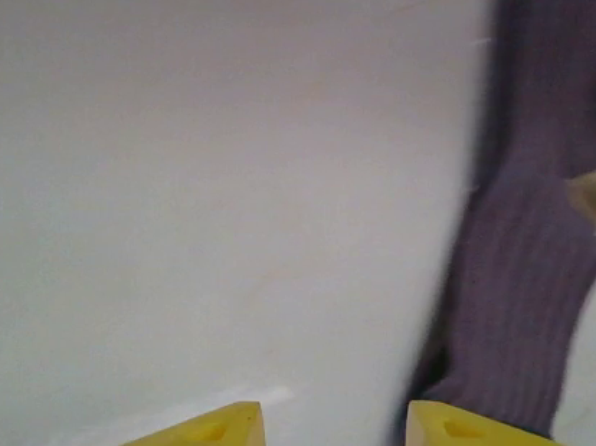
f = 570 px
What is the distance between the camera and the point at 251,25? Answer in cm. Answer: 14.9cm
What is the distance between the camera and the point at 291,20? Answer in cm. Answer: 15.5cm
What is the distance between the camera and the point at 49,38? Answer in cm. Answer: 12.4cm
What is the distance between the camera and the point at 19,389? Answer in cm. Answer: 12.8cm
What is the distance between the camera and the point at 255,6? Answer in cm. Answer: 14.9cm
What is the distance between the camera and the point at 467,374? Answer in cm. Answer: 20.4cm
